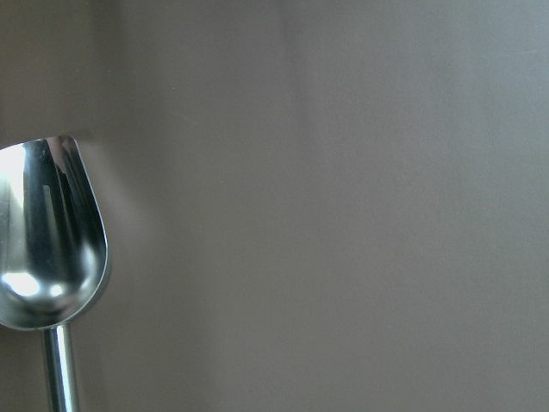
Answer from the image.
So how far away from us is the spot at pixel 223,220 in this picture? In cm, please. Approximately 32.4 cm.
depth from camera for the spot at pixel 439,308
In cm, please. Approximately 32.6 cm.
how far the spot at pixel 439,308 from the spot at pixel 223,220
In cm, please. Approximately 19.0 cm.
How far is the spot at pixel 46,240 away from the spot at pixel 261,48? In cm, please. Approximately 22.6 cm.
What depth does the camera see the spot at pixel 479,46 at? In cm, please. Approximately 32.7 cm.
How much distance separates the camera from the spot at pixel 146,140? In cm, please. Approximately 32.3 cm.
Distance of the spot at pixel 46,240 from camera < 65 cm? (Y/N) Y.
